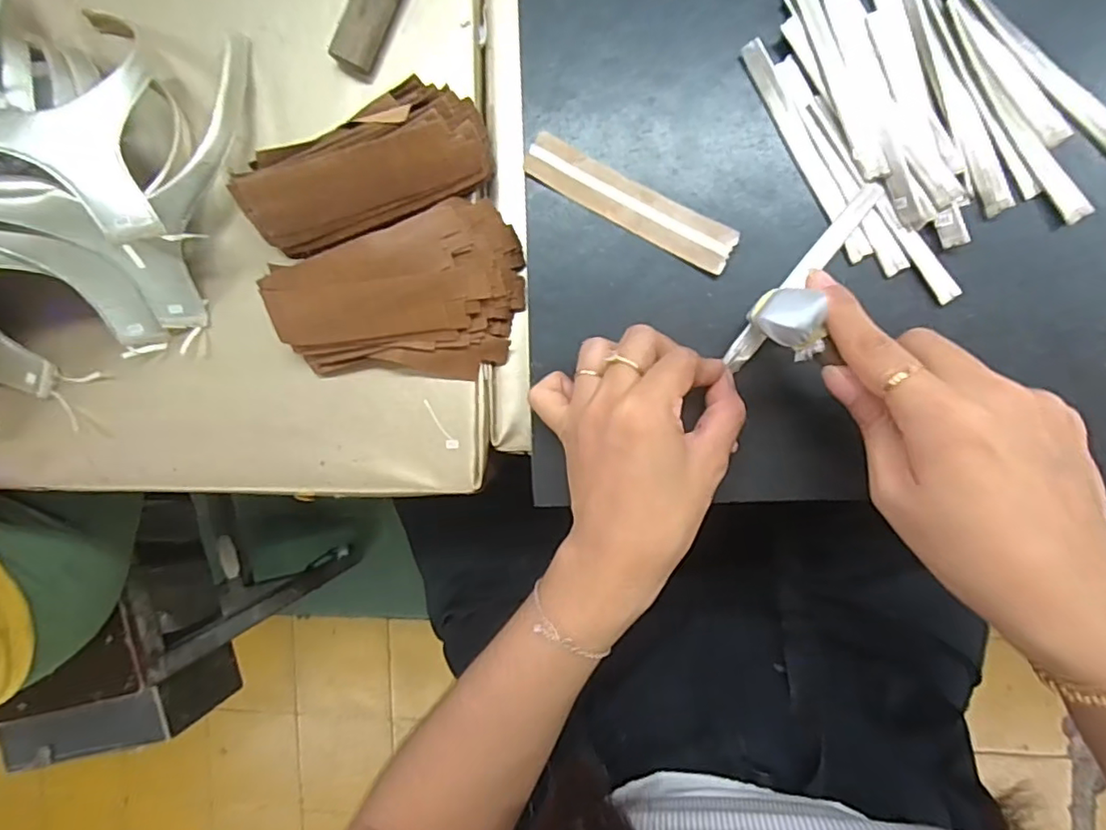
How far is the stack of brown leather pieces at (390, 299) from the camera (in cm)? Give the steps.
Opposite edges: (258, 288), (524, 288)
Actual size ~ 15.1 cm
Apparent size = 524 - 258 = 266 px
Focal length ~ 590 px
Distance from the camera = focal length * actual size / apparent size = 590 * 15.1 / 266 = 33.5 cm
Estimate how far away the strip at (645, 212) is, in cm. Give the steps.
Opposite edges: (526, 151), (729, 256)
Actual size ~ 12.3 cm
Apparent size = sqrt((729 - 526)**2 + (256 - 151)**2) = 229 px
Distance from the camera = focal length * actual size / apparent size = 590 * 12.3 / 229 = 31.7 cm
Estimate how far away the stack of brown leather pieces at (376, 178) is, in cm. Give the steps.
Opposite edges: (253, 226), (480, 113)
Actual size ~ 14.1 cm
Apparent size = sqrt((480 - 253)**2 + (226 - 113)**2) = 254 px
Distance from the camera = focal length * actual size / apparent size = 590 * 14.1 / 254 = 32.8 cm
